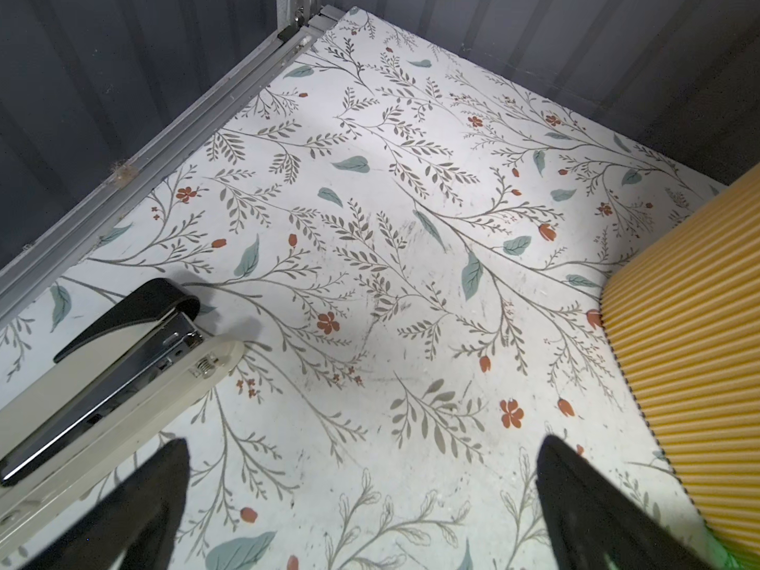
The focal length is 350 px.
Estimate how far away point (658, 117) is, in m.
0.384
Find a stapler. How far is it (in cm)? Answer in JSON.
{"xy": [140, 366], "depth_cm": 17.7}
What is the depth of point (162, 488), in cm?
8.2
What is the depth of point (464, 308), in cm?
25.3
